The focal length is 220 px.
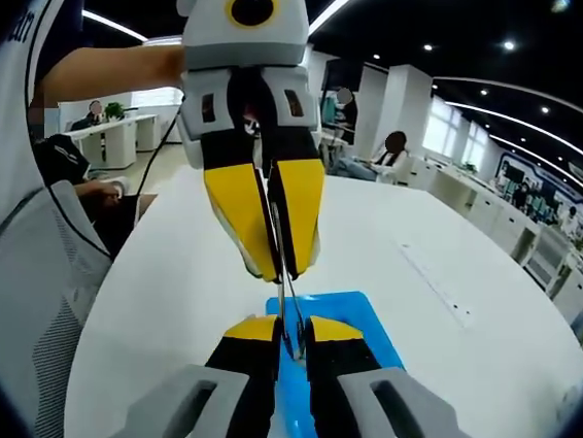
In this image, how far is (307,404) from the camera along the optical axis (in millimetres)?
155

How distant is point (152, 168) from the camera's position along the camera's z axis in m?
2.680

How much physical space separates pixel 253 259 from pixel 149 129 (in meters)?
4.209

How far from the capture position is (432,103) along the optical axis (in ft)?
12.688

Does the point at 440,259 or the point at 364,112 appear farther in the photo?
the point at 364,112

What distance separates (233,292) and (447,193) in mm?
3231

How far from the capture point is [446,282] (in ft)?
1.193

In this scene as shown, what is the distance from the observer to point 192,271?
0.978ft

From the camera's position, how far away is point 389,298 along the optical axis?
1.036 feet

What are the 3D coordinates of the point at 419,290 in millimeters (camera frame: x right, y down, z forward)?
(238, 132, 340)

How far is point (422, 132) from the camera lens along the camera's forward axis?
3.709 metres

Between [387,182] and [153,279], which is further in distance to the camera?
[387,182]

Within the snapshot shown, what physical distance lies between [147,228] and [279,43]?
39.9 cm

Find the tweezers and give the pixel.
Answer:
[288,301]

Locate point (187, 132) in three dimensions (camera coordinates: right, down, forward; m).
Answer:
(-0.050, -0.041, 0.090)

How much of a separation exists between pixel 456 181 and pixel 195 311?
327.5 cm

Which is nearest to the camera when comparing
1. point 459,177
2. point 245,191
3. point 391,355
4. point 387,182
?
point 245,191

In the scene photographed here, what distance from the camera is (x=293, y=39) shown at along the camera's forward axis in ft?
0.330
